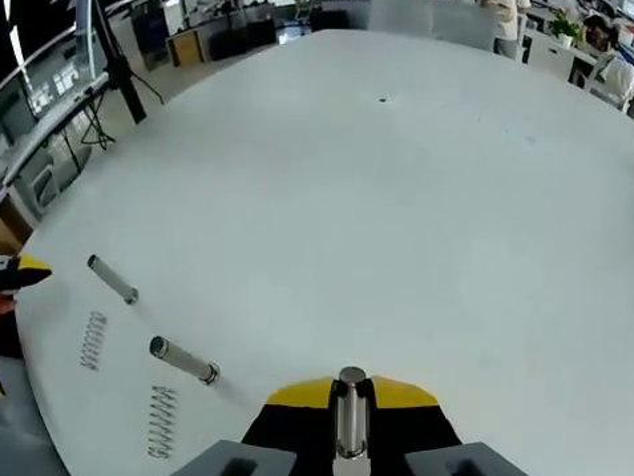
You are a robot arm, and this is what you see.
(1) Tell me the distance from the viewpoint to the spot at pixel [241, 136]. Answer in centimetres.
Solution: It's roughly 35.4 centimetres from the lens.
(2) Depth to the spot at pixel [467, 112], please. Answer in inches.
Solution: About 13.4 inches.
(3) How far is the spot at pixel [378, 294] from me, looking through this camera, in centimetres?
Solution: Maybe 18.5 centimetres.
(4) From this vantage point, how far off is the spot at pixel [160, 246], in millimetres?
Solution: Roughly 246 millimetres from the viewpoint.
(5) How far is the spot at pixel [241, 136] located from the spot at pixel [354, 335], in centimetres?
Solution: I'd say 29.9 centimetres.
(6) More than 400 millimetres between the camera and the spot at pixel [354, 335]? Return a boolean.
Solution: false
